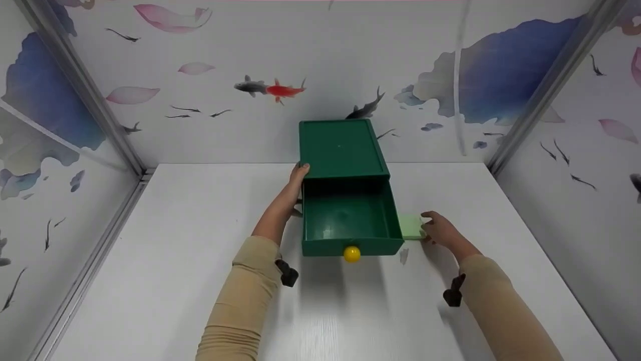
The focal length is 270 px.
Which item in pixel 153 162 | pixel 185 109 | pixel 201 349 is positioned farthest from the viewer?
pixel 153 162

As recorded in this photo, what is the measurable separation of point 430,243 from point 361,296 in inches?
9.56

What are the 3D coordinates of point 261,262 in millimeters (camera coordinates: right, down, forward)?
(-88, 134, 434)

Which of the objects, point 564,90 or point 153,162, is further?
point 153,162

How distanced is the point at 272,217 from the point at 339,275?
25.3 cm

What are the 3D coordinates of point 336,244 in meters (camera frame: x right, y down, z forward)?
(0.037, 0.115, 0.476)

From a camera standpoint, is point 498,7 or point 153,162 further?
point 153,162

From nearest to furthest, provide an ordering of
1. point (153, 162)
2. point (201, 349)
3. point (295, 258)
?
point (201, 349) → point (295, 258) → point (153, 162)

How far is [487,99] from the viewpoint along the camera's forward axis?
75.4 centimetres

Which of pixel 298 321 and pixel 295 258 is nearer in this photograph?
pixel 298 321

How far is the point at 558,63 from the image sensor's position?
67.1 cm

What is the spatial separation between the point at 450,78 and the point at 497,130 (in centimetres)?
26.0

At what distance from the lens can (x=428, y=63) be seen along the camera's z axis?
2.240 ft

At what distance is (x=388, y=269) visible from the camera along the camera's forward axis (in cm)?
64.5

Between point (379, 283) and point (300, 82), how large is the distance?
545 mm

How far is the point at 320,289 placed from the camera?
1.987ft

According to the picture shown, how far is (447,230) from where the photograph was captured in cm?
59.2

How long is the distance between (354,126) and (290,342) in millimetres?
500

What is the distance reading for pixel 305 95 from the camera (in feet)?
2.438

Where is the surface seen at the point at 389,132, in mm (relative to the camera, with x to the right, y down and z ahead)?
(230, -147, 828)

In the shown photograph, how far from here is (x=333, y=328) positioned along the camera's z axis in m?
0.553

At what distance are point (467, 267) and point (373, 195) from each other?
220mm

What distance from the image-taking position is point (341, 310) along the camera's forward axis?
0.578 meters
